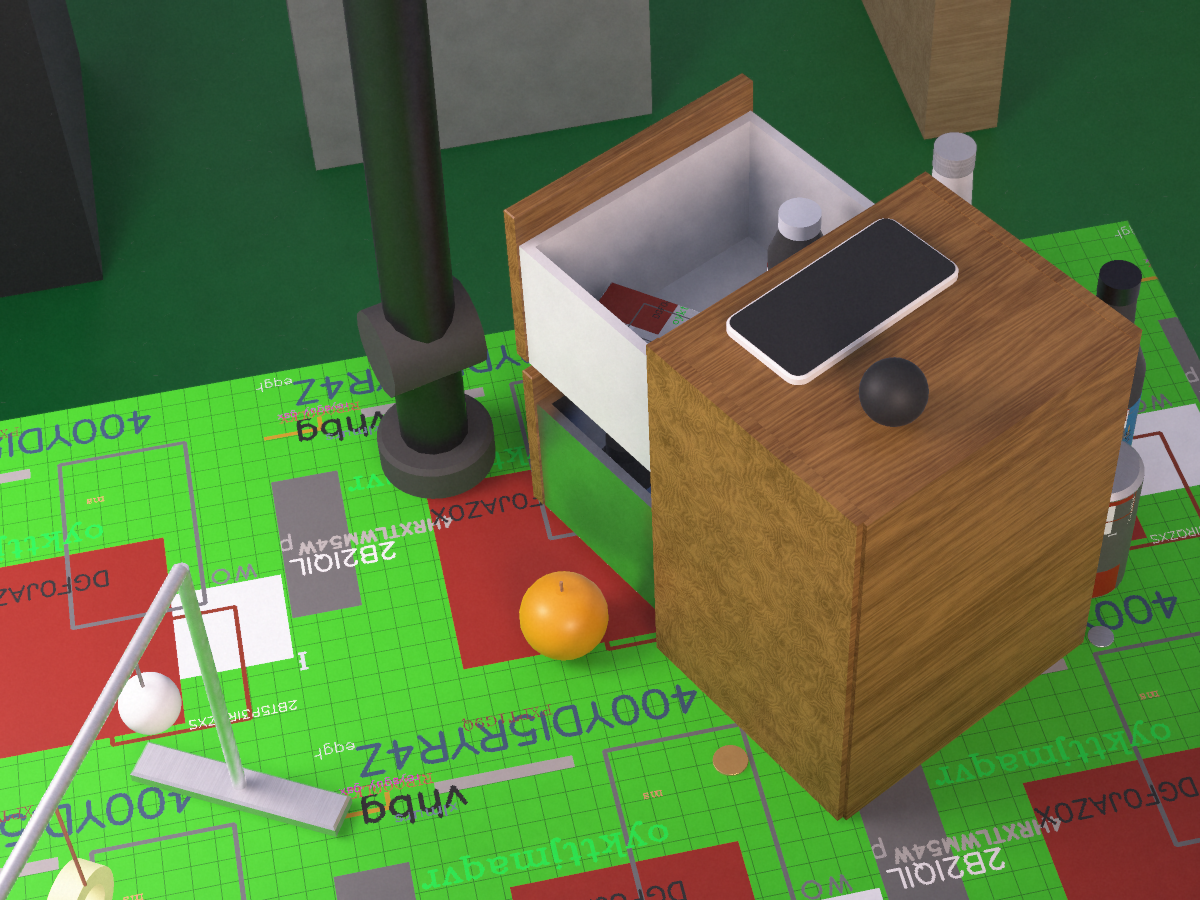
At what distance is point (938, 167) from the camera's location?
1.720m

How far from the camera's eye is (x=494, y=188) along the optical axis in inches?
130.61

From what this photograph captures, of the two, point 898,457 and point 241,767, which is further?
point 241,767

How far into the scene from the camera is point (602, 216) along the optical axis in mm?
1714

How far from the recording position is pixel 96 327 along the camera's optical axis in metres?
3.172

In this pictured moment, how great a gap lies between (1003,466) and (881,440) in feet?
0.287

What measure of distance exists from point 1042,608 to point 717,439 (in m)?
0.310

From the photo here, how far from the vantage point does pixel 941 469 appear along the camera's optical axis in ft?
4.874

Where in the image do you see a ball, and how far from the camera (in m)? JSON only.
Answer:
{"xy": [150, 703], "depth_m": 1.523}

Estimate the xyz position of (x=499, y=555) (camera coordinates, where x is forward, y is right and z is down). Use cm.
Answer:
(187.5, -7.8, 8.2)

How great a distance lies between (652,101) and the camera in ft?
11.230

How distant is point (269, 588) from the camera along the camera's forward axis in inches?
73.32

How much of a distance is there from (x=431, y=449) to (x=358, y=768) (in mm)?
275

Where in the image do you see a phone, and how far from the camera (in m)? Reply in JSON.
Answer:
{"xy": [841, 301], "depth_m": 1.571}

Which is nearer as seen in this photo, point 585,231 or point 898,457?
point 898,457

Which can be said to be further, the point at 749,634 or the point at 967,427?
the point at 749,634

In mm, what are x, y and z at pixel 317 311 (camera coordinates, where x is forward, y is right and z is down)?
(3176, -370, -182)

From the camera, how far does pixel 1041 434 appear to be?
1.541 metres

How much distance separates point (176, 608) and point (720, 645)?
433mm
